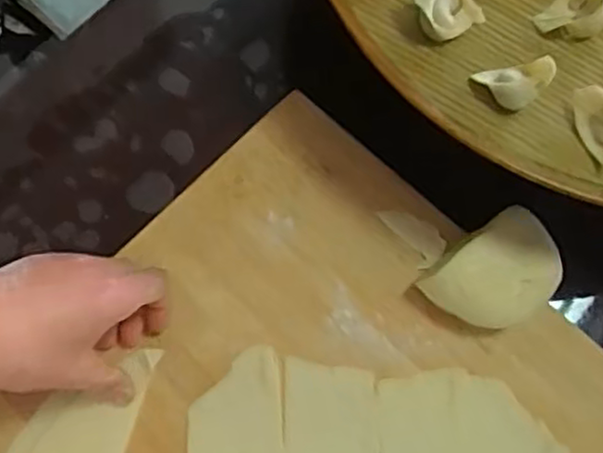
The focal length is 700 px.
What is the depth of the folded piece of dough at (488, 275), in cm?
46.5
